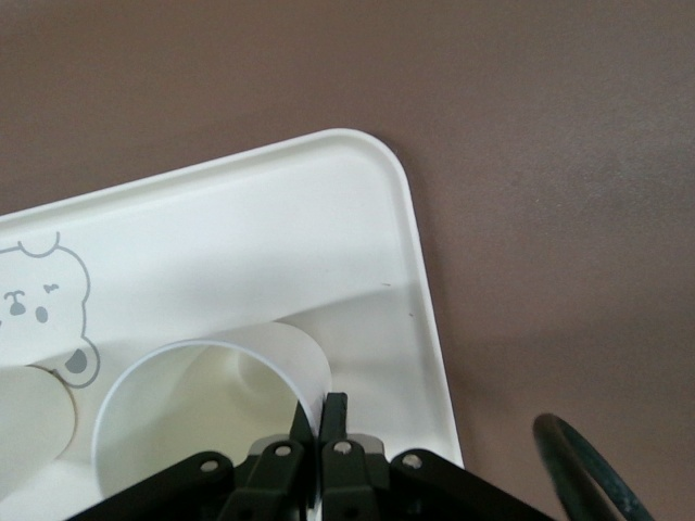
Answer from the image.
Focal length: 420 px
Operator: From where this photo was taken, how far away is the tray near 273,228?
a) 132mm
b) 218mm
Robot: b
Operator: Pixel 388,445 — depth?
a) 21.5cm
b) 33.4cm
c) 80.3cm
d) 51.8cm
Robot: a
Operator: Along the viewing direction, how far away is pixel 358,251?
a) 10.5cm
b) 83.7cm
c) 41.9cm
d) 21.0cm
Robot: d
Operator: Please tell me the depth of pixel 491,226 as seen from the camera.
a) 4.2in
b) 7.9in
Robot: b
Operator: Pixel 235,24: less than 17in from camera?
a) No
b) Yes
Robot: b
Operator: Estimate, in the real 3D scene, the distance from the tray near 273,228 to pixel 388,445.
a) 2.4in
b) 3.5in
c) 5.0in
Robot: c
